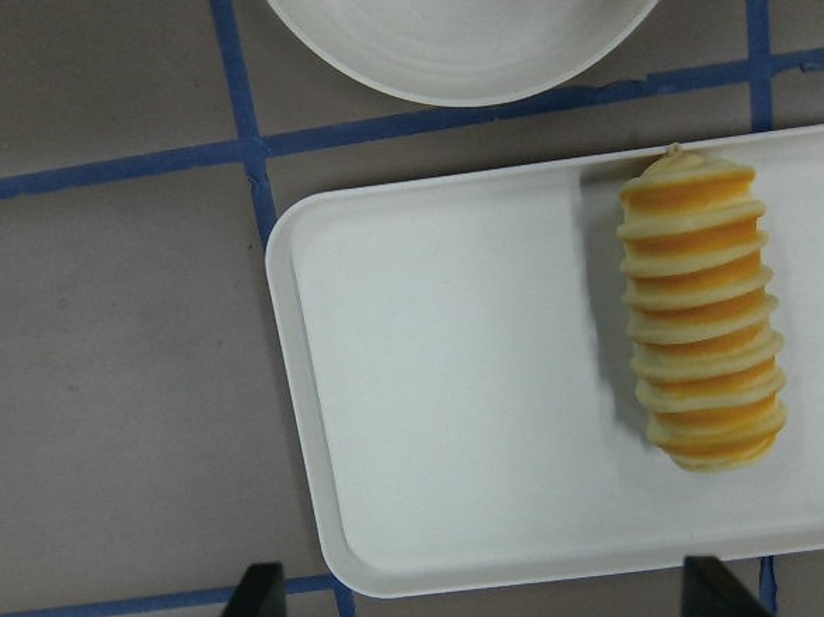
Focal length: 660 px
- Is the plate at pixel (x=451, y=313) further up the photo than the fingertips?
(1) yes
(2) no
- 1
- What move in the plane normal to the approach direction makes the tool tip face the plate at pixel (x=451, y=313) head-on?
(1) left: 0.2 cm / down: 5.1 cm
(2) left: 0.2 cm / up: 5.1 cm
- 2
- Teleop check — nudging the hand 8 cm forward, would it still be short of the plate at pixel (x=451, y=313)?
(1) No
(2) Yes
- 2
